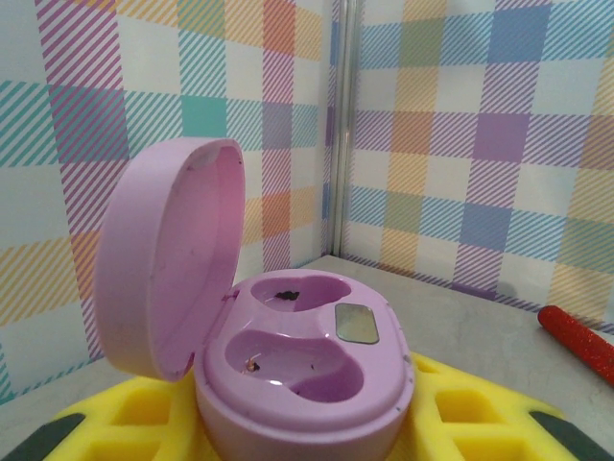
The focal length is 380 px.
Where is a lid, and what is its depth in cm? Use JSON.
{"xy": [169, 242], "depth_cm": 7.5}
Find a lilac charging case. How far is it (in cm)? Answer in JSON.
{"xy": [297, 352], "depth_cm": 7.2}
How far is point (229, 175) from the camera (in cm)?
9.3
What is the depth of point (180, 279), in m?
0.081
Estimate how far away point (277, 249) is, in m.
0.804
